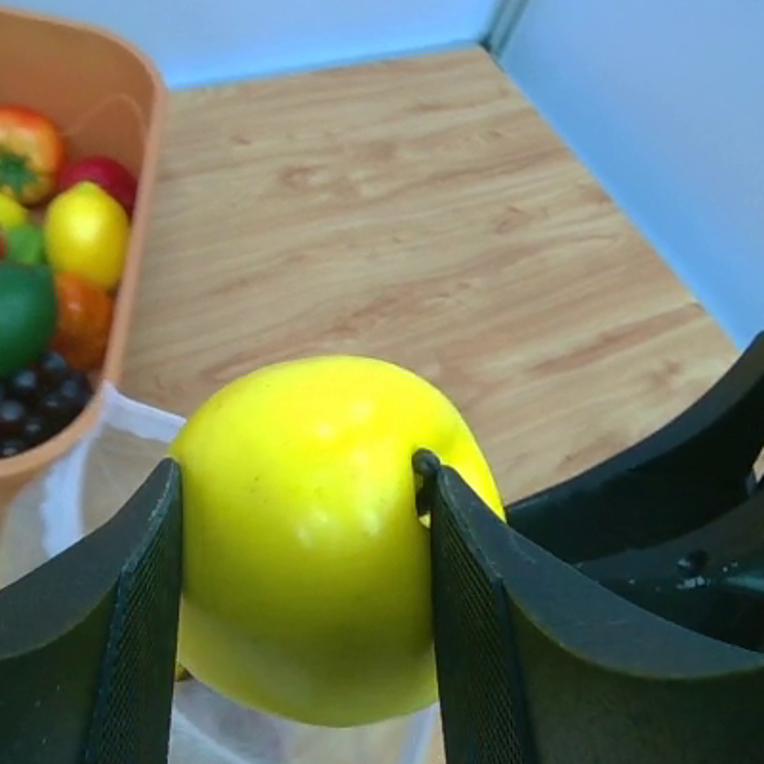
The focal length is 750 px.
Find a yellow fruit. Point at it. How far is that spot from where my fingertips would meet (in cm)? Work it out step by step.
Where the fingertips would meet: at (315, 485), depth ≈ 14.9 cm
Yellow fruit: at (305, 595), depth ≈ 12.6 cm
Forward = object depth - fingertip depth = 12.6 - 14.9 = -2.3 cm
Right of the fingertips ≈ -0.2 cm
Down from the fingertips ≈ 1.6 cm
Total distance = √(forward² + right² + down²) = √((-2.3)² + (-0.2)² + 1.6²) = 2.8 cm
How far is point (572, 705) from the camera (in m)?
0.061
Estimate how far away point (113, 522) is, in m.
0.108
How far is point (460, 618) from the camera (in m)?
0.107
